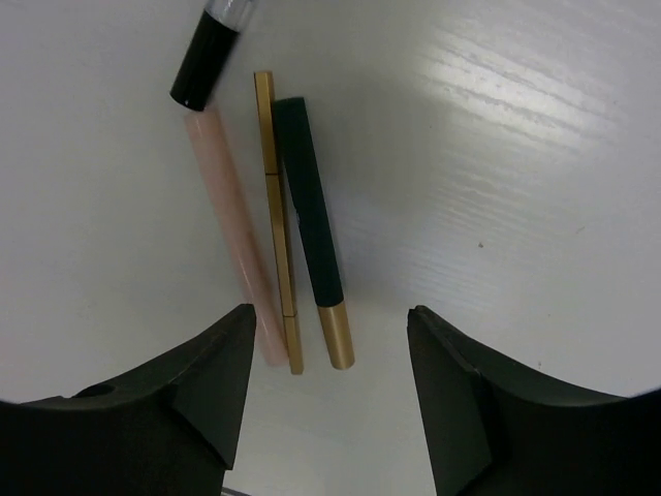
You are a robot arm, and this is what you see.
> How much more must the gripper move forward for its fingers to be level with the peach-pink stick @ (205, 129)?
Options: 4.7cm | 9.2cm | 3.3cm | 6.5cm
6.5cm
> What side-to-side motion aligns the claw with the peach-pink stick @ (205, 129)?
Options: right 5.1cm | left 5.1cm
left 5.1cm
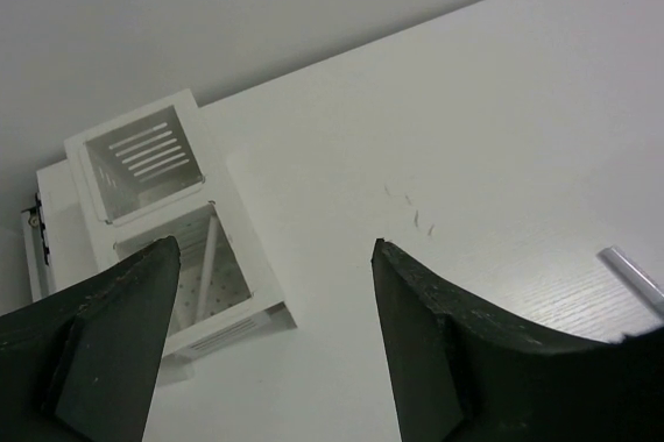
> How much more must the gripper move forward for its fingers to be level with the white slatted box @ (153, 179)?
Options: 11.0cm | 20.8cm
20.8cm
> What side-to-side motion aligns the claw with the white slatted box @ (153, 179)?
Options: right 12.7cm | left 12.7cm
left 12.7cm
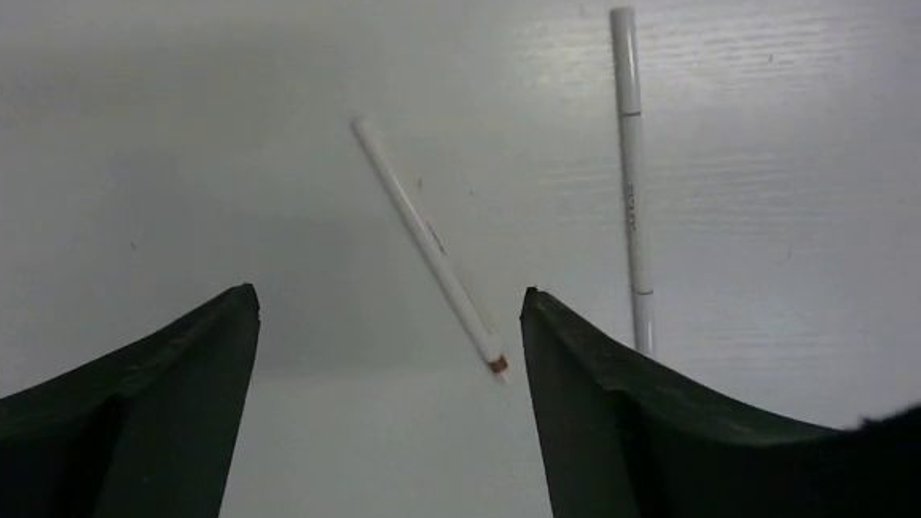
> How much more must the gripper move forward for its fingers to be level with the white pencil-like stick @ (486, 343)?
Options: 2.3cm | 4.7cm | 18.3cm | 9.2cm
4.7cm
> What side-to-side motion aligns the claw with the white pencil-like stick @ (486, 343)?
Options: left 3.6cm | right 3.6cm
right 3.6cm
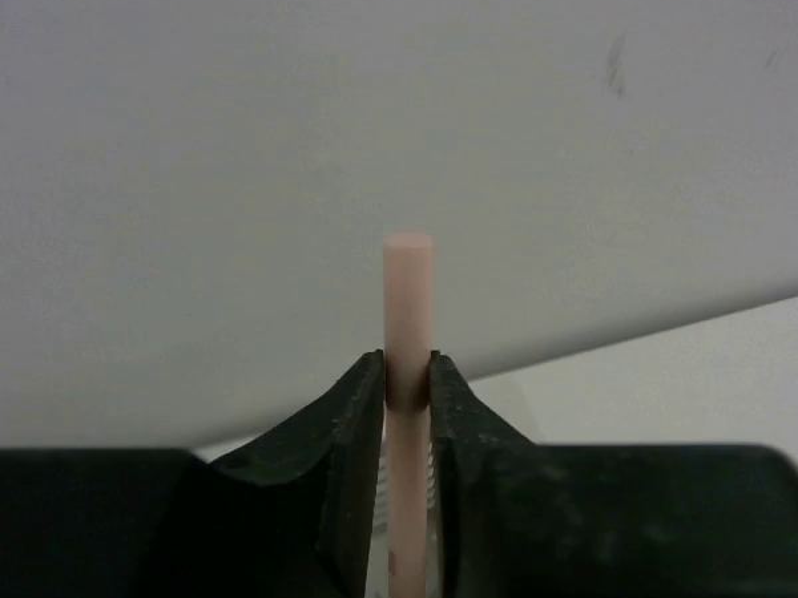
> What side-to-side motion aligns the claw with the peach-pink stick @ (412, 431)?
right 0.2cm
